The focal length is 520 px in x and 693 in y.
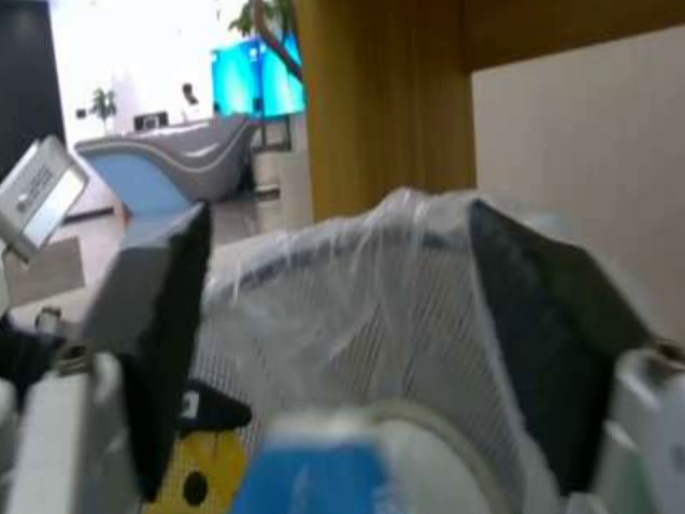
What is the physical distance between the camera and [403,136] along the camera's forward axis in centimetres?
75.5

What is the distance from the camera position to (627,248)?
1.024 meters

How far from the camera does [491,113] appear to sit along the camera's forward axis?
1149mm

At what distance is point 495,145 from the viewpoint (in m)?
1.159

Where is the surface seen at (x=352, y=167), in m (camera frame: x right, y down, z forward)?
(0.010, -0.088, 0.673)

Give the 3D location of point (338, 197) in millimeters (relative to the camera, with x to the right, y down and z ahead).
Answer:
(-7, -57, 658)

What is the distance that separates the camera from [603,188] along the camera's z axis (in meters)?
1.031

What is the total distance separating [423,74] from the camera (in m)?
0.788

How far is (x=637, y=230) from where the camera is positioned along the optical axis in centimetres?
100.8

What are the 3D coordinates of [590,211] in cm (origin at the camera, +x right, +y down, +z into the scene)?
(48.3, -6.9, 105.4)

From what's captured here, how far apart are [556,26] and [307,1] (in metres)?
0.424

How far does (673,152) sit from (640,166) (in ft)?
0.176

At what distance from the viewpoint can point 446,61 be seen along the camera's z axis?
838 mm

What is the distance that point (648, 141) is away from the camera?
0.966m
